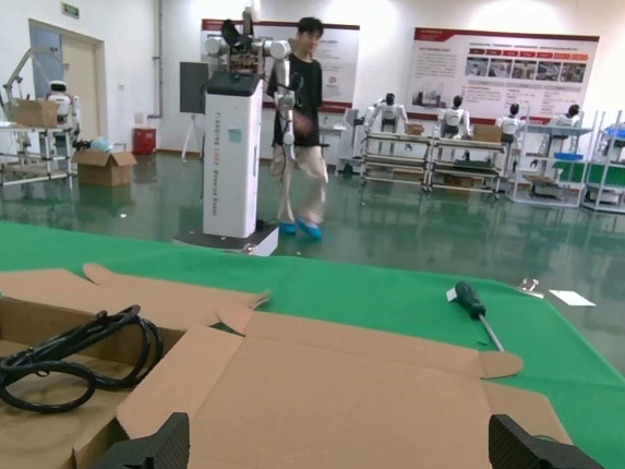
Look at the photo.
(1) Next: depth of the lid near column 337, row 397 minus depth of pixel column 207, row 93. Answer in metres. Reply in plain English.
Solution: Approximately -2.06m.
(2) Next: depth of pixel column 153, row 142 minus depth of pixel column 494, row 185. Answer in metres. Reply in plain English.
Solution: Approximately 0.99m.
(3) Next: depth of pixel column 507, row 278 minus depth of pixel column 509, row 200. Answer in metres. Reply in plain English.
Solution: Approximately -2.80m.
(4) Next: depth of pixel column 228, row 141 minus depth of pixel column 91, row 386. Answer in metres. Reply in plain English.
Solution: Approximately 2.11m.
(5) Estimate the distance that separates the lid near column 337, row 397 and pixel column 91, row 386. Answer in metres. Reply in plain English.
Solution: I get 0.22m.
